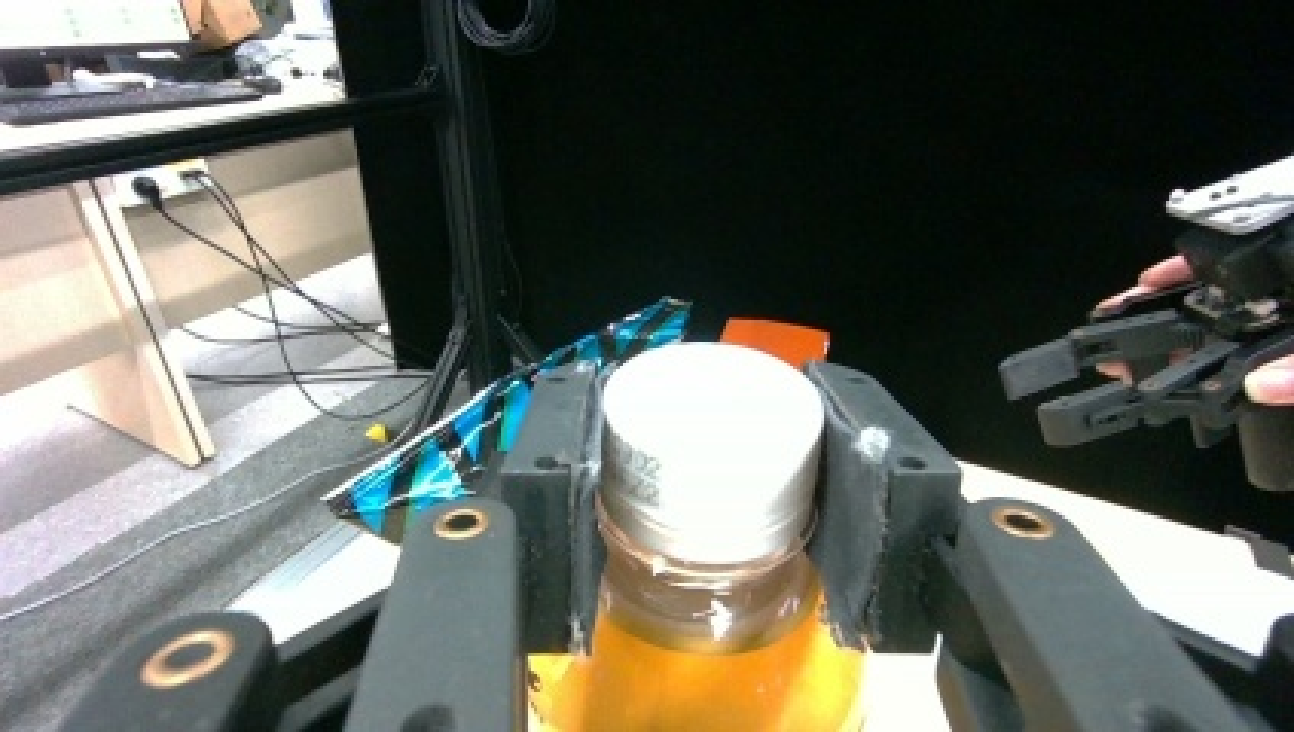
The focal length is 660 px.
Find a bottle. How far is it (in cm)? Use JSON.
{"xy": [715, 657], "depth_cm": 8.7}
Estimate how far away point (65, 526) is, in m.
1.34
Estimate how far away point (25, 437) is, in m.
1.59
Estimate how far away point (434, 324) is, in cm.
153.2
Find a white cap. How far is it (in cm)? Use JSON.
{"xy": [712, 437], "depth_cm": 8.4}
